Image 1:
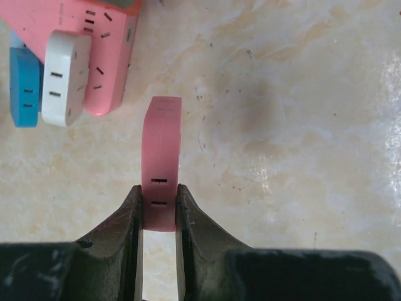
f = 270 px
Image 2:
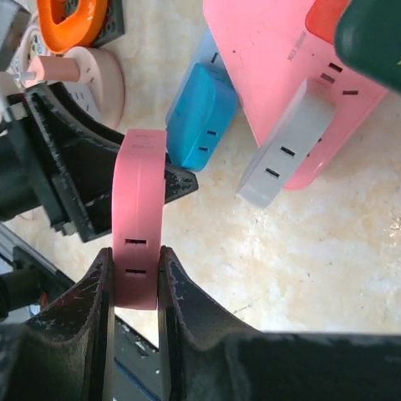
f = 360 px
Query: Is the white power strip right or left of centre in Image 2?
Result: Right
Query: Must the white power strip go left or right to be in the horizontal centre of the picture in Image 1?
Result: Right
